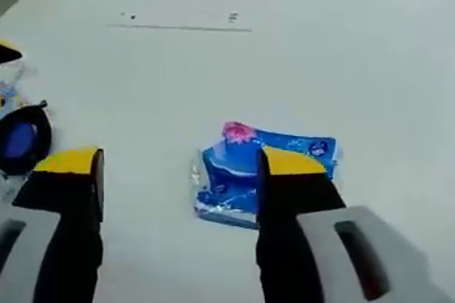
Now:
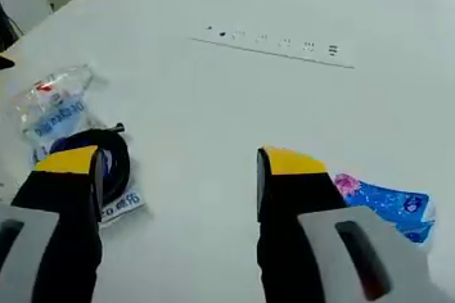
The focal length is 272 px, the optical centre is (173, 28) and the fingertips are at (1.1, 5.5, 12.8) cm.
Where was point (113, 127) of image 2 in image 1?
[37, 104]
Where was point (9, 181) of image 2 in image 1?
out of view
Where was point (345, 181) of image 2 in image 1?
[237, 129]
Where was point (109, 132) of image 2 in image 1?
[34, 108]
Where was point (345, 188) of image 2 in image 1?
[239, 135]
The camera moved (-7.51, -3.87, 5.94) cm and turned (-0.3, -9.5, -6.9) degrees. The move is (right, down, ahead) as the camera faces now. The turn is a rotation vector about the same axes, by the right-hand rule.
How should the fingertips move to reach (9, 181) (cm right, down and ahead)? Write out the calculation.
Match in image 1: out of view, so can't triangulate
Estimated depth ≈ 23.8 cm
Right of the camera ≈ -19.4 cm
Down from the camera ≈ 18.1 cm
From the fingertips = (right, down, depth) − fingertips = (-19.4, 18.1, 23.8) − (1.1, 5.5, 12.8) = (-20.5, 12.6, 11.0) cm
Between the fingers? no
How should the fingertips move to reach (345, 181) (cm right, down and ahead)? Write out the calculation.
Match in image 1: (237, 129)
Lens distortion: too large to triangulate
Estimated depth ≈ 20.4 cm
Right of the camera ≈ 17.6 cm
Down from the camera ≈ 15.8 cm
From the fingertips = (right, down, depth) − fingertips = (17.6, 15.8, 20.4) − (1.1, 5.5, 12.8) = (16.5, 10.3, 7.6) cm
Between the fingers? no
